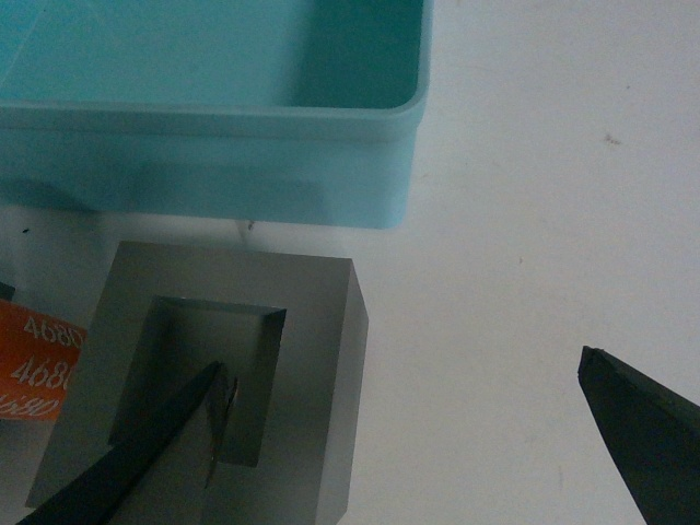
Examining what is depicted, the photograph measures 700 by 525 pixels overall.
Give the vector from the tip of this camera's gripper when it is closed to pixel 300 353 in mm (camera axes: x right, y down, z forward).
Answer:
(-24, 5, 38)

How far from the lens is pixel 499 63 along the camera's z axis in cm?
26.6

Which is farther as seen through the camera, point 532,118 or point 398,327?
point 532,118

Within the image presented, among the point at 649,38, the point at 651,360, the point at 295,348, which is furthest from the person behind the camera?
the point at 649,38

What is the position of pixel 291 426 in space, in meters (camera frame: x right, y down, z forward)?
(-0.018, 0.048, 0.131)

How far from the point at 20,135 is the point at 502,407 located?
0.239 metres

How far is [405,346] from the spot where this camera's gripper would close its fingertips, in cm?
11.7

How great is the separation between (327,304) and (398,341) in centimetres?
8.2

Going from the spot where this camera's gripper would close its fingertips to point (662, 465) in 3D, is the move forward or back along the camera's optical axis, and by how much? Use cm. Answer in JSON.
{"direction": "back", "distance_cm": 2.3}

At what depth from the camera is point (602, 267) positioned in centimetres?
21.6

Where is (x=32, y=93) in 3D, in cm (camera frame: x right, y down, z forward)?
(-22.5, -12.3, 30.5)

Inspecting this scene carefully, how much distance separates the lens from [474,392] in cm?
20.3

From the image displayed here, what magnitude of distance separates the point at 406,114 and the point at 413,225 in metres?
0.102

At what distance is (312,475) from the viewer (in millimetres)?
126

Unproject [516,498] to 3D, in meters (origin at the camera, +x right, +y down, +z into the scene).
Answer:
(0.072, 0.099, 0.186)

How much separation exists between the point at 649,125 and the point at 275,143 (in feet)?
0.698

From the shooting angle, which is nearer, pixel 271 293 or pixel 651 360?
pixel 271 293

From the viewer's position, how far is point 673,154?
232 mm

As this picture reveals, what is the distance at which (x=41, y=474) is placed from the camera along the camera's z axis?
13.5 centimetres

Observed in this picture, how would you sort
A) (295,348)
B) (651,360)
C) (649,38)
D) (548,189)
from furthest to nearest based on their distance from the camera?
(649,38)
(548,189)
(651,360)
(295,348)

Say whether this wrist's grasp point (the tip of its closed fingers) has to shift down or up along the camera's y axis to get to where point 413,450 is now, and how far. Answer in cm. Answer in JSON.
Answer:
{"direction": "down", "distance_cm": 6.1}

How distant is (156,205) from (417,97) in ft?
0.541

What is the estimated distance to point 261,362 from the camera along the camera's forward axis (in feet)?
0.489

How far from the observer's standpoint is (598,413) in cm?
9.5

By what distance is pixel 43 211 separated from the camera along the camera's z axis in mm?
271

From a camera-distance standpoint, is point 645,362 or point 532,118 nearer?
point 645,362
